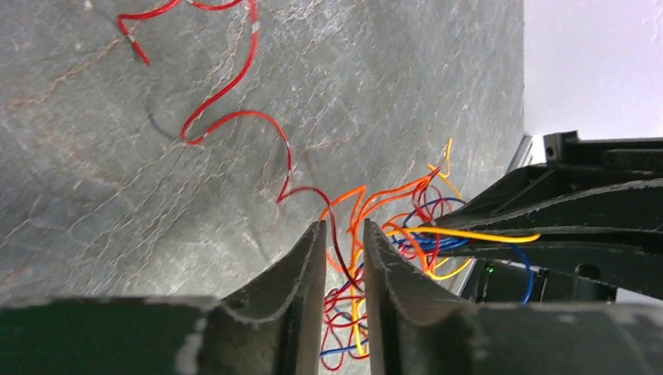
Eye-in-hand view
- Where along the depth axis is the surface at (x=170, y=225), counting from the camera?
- 5.7in.
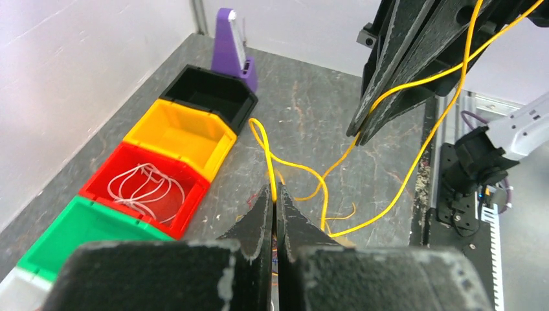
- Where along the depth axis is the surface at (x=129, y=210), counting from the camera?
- 17.7in.
